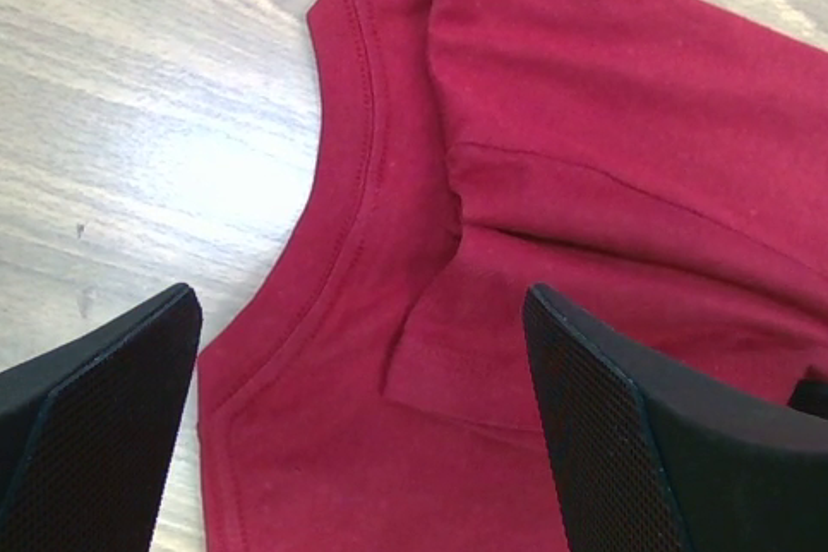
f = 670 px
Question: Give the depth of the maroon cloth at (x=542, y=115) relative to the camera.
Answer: Approx. 25.5 centimetres

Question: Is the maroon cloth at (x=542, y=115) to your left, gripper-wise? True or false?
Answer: False

